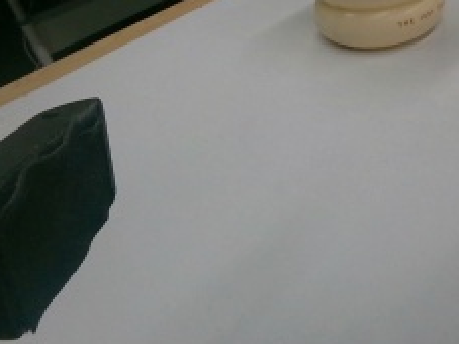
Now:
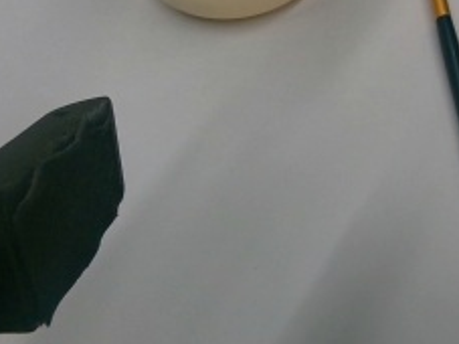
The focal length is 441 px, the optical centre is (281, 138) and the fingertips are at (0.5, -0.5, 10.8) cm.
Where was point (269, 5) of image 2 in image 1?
[398, 39]
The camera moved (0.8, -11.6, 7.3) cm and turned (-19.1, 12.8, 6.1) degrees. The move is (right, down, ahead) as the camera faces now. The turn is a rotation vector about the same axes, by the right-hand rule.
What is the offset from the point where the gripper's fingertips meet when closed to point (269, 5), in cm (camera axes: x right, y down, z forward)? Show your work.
Match in image 1: (398, 39)
Lens distortion: small
Corrected for the turn = (398, 39) rotated by (19.1, -12.8, -6.1) degrees = (285, -137)
Disparity in y = -137 - 5 = -142 px
Pixels from centre = -137 - 138 = -275 px
Depth = (focal length * move down - pixels from centre * move ahead) / disparity = (441 * (-11.6) - (-275) * 7.3) / (-142) = (-5115.6 - (-2007.5)) / (-142) = -3108.1 / (-142) = 21.9 cm
Right of the camera = (x - centre x) * depth / focal length = (269 - 281) * 21.9 / 441 = -0.6 cm
Down from the camera = (y - centre y) * depth / focal length = (5 - 138) * 21.9 / 441 = -6.6 cm
Offset = (right, down, depth) - fingertips = (-0.6, -6.6, 21.9) - (0.5, -0.5, 10.8) = (-1.1, -6.1, 11.1) cm
Between the fingers? no
